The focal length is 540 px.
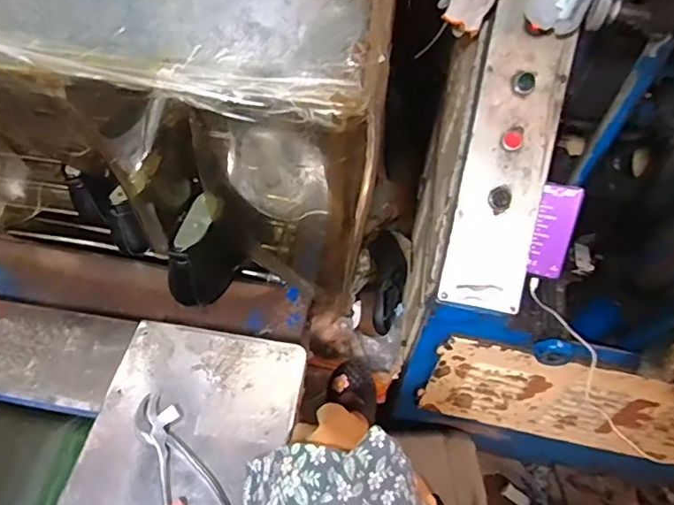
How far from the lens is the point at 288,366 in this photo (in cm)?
66.2

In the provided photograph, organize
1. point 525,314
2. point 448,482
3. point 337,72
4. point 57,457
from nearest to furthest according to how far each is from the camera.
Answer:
point 337,72, point 57,457, point 525,314, point 448,482

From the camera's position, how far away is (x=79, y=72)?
0.529 metres

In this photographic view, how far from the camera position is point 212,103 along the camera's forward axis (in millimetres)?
551

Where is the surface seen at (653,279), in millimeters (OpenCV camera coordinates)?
(476, 42, 870)

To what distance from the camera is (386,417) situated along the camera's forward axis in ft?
4.025

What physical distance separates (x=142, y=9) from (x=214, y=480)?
46.9 centimetres

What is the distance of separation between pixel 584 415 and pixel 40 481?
94.1 cm

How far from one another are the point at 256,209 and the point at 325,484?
392mm

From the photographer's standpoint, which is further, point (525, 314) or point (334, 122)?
point (525, 314)

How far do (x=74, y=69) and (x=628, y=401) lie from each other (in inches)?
39.80

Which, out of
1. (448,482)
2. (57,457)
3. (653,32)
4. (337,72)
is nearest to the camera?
(337,72)

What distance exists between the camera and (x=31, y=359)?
64.7cm

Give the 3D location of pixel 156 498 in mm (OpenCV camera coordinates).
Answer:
(-196, 267, 564)

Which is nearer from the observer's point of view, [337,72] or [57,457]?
[337,72]

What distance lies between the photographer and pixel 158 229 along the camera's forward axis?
2.562 ft

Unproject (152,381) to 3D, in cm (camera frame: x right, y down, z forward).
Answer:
(-22.2, 15.5, 63.0)

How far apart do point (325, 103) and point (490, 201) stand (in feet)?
1.442

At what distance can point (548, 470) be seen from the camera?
4.422 ft

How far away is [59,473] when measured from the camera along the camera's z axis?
593mm

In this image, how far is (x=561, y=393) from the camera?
1.028 metres

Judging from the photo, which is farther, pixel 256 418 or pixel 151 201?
pixel 151 201

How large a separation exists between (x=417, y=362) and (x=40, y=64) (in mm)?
807
